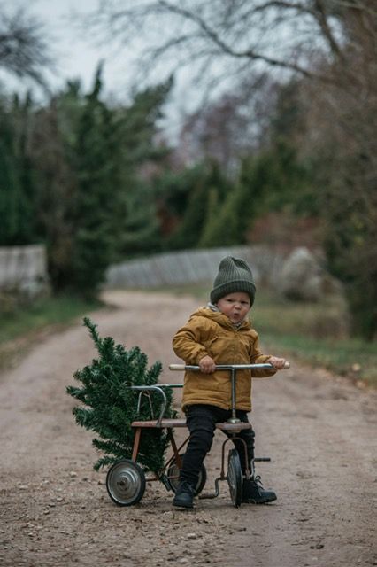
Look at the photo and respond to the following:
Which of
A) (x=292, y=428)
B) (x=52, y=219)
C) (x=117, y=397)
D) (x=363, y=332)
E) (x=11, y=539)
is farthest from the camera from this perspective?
(x=52, y=219)

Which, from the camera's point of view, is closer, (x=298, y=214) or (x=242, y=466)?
(x=242, y=466)

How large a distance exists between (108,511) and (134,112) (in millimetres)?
27864

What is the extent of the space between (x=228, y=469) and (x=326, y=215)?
1572 cm

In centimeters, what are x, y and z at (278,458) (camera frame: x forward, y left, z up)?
(845, -73, -141)

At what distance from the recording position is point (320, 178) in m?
21.7

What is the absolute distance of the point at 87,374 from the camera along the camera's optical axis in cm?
700

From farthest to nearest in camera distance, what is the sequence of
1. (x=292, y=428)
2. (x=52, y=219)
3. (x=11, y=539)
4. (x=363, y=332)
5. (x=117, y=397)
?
(x=52, y=219) → (x=363, y=332) → (x=292, y=428) → (x=117, y=397) → (x=11, y=539)

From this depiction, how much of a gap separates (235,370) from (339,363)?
9.43 m

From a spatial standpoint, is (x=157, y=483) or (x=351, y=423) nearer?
(x=157, y=483)

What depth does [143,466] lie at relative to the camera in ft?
23.1

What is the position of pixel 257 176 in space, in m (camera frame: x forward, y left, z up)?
(41.88, -2.78, 4.27)

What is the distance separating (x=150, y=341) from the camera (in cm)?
1845

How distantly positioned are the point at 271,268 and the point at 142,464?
2886 centimetres

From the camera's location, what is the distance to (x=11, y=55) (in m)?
22.6

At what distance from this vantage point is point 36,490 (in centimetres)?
736

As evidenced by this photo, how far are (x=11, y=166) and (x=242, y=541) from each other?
19605mm

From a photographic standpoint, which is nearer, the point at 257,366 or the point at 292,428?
the point at 257,366

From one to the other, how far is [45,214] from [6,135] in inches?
136

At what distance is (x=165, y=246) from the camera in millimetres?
52156

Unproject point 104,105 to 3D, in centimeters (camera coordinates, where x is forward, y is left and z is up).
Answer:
(2931, 234, 497)

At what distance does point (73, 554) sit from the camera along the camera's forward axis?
548cm

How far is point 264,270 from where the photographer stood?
1405 inches
